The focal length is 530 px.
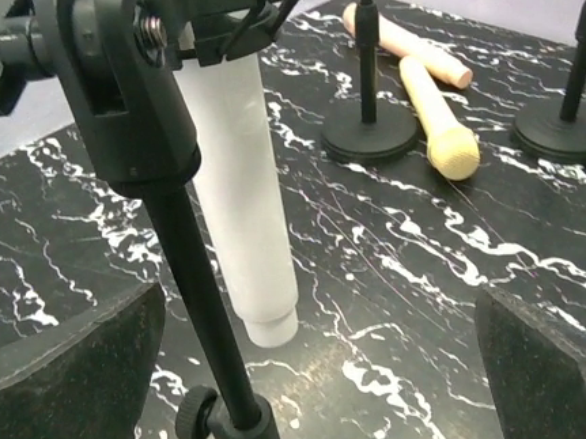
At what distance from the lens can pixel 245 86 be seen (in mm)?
182

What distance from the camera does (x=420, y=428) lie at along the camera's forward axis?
0.344m

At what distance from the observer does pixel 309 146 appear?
59.8cm

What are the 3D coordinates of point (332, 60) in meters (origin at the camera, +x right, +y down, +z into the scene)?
(0.056, -0.222, 0.747)

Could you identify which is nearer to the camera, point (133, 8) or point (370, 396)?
point (133, 8)

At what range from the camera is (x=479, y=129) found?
58.6 cm

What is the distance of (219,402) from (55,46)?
0.470ft

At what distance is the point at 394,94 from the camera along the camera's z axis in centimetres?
66.2

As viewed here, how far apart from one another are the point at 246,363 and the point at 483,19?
2.214 feet

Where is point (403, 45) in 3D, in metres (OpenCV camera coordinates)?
(0.146, -0.229, 0.698)

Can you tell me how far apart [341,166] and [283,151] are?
0.073 meters

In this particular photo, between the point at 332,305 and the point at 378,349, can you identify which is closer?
the point at 378,349

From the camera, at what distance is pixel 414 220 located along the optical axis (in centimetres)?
49.1

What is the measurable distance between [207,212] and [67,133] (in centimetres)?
53.3

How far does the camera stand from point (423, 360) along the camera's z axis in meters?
0.382

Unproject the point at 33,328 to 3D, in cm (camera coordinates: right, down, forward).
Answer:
(-21.5, 9.1, 45.2)

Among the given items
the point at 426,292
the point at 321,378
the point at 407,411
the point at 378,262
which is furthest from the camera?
the point at 378,262

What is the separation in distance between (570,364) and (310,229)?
0.411m

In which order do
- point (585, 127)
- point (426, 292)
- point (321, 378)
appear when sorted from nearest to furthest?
1. point (321, 378)
2. point (426, 292)
3. point (585, 127)

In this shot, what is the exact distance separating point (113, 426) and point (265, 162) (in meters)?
0.114

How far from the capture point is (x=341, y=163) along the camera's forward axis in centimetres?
56.7

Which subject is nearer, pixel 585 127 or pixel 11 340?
pixel 11 340

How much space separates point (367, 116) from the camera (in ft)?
1.895
